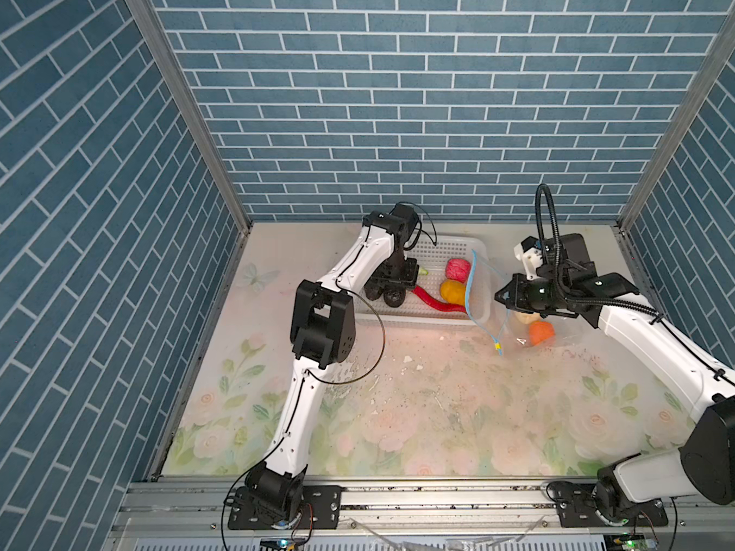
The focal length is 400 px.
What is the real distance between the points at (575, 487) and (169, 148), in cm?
111.8
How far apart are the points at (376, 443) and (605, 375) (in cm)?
54.2
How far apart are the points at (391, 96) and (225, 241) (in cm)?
64.3
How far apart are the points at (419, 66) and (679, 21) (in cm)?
55.1
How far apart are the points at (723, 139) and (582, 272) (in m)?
0.545
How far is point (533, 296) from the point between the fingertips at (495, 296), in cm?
12.4
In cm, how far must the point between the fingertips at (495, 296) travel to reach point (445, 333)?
21.2
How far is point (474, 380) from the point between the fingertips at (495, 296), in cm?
21.8
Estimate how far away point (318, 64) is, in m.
0.898
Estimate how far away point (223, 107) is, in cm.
97.3
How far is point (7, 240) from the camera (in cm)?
54.2
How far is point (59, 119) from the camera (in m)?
0.620
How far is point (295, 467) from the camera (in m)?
0.653
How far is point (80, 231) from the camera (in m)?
0.658
